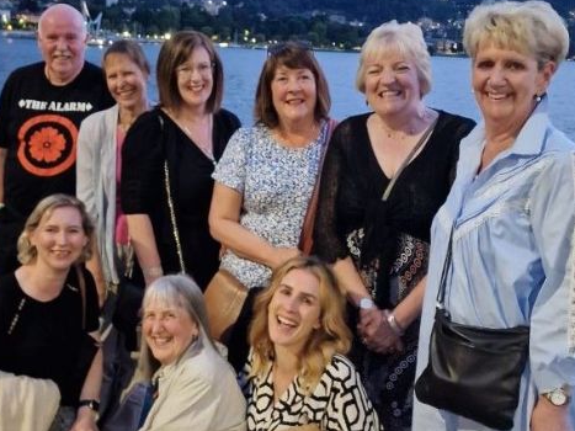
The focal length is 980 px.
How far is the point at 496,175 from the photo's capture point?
8.53 feet

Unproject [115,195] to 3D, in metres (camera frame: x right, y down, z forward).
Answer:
(-0.73, -0.09, 4.17)

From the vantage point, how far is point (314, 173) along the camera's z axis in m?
3.57

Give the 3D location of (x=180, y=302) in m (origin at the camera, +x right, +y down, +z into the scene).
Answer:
(-0.39, 0.32, 3.57)

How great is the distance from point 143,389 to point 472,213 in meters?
2.21

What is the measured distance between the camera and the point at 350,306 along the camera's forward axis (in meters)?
3.44

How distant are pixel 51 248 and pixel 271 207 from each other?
3.08 feet

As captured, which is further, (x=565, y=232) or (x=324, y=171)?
(x=324, y=171)

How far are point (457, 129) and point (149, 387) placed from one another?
184 centimetres

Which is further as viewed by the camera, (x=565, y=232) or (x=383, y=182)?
(x=383, y=182)

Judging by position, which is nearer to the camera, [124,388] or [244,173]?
[244,173]

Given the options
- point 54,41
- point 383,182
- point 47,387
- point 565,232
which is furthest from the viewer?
point 54,41

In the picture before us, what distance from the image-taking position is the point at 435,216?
117 inches

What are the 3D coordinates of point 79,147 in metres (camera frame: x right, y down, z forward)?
(-0.90, -0.30, 4.24)

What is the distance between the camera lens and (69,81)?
471 centimetres

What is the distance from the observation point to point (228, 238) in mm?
3643

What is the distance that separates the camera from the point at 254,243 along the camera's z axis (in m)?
3.58

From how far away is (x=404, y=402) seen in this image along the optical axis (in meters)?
3.47

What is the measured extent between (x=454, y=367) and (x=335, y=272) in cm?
89

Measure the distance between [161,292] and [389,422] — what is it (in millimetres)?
945

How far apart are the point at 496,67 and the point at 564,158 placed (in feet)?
1.05

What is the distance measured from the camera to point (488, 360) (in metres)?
2.53

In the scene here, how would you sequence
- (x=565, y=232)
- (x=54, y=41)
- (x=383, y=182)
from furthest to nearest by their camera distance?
(x=54, y=41), (x=383, y=182), (x=565, y=232)
